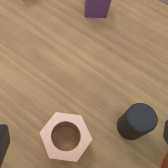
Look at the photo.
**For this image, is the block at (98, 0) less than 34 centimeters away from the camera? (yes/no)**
Yes

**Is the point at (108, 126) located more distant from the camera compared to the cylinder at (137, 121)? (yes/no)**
Yes

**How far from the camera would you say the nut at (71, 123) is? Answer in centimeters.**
18.7 centimeters

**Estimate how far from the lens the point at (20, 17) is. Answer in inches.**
9.8 inches

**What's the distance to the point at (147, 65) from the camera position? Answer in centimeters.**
24.1 centimeters

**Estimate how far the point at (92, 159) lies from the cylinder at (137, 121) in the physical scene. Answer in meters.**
0.054 meters

